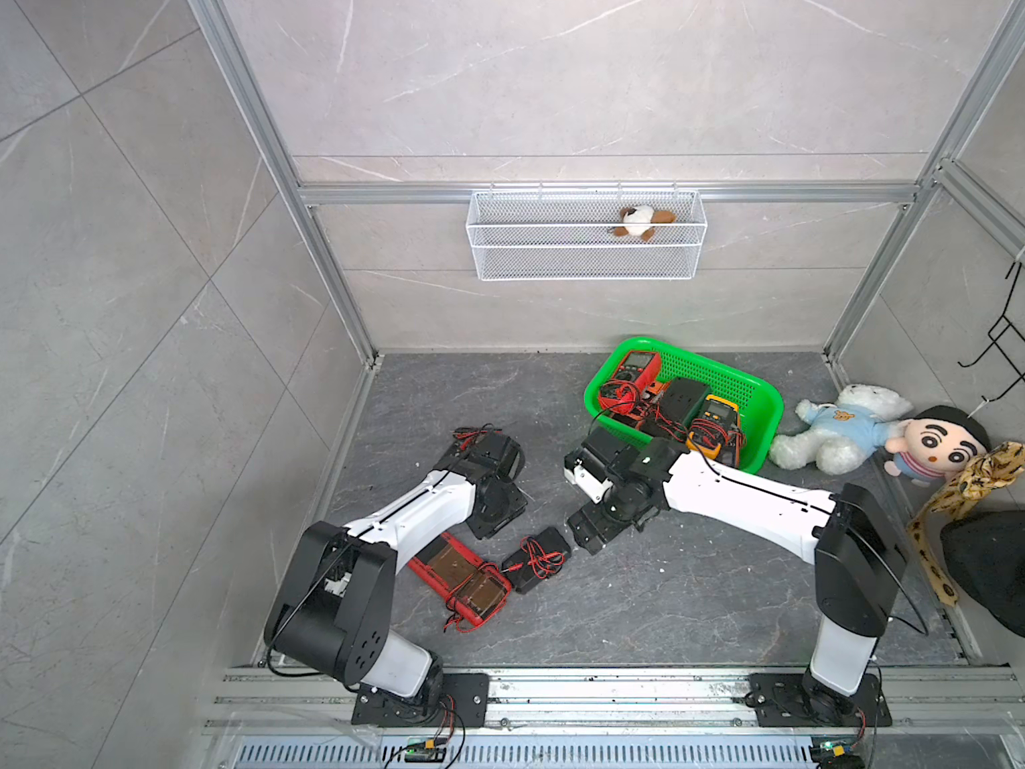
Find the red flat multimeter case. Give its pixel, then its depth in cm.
(473, 590), 81.8 cm
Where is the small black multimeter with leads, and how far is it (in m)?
(538, 556), 0.855 m
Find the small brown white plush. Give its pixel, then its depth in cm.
(636, 220), 88.4 cm
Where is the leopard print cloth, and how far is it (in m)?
(969, 482), 0.771 m
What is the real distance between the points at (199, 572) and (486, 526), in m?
0.42
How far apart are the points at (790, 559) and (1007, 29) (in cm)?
90.5
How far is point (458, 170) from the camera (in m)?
0.91
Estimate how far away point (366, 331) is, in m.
1.22
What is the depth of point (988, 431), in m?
0.82
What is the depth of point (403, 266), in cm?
108.0
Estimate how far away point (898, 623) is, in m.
0.82
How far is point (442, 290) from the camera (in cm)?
112.3
